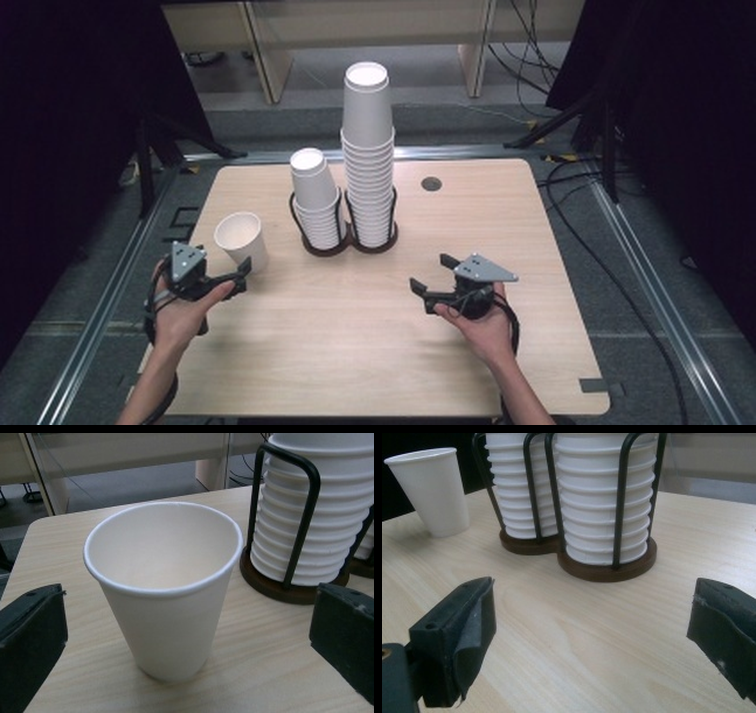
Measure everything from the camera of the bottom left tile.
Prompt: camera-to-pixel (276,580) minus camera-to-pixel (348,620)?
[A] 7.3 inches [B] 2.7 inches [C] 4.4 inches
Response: A

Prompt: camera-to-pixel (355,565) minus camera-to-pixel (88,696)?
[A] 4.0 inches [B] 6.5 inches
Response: A

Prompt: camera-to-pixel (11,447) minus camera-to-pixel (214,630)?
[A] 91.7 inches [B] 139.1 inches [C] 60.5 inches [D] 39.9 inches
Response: D

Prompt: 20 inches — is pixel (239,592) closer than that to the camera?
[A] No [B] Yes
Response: B

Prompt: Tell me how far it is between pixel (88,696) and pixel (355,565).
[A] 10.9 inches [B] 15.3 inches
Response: A

